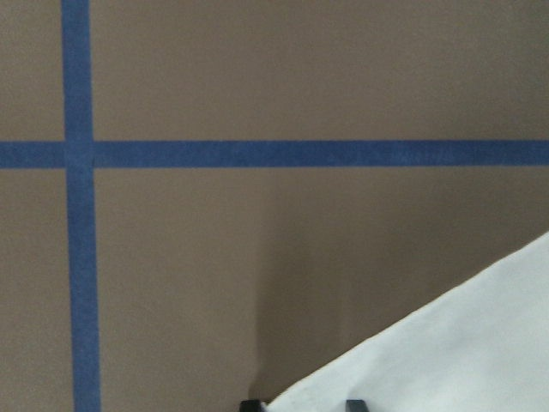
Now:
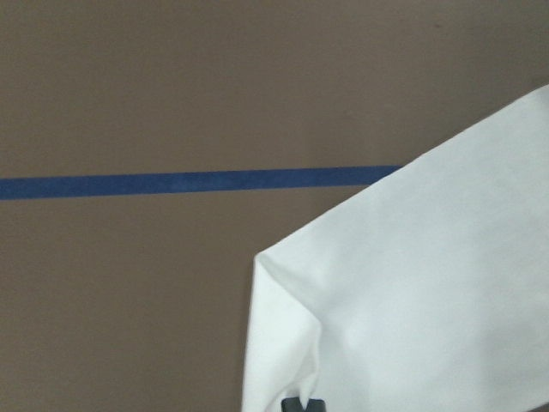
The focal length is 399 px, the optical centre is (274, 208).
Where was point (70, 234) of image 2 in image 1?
[269, 213]
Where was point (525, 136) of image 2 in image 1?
out of view
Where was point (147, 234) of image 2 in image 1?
[362, 218]
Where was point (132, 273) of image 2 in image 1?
[340, 266]
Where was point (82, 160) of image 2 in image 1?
[288, 121]
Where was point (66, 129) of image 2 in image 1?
[271, 79]
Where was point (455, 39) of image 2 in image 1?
out of view
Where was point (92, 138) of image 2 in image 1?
[301, 92]
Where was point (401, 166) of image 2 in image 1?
out of view
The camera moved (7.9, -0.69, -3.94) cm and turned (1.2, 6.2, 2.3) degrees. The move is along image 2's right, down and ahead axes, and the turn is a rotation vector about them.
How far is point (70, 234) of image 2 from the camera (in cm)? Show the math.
Same point in image 1: (269, 213)
Lens distortion: small
Without the rotation = (269, 213) rotated by (-1.2, -6.2, -2.3) degrees = (226, 223)
Shift in x = 226 − 70 = 156 px
Pixels from centre = 226 − 274 = -48 px
Depth = (focal length × move right − pixels from centre × move ahead) ÷ shift = (399 × 7.9 − (-48) × (-3.94)) ÷ 156 = (3152.1 − 189.12) ÷ 156 = 2962.98 ÷ 156 = 19.0 cm
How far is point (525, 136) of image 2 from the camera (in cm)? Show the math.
Same point in image 1: out of view, so can't triangulate
Depth by eye ≈ 22.3 cm
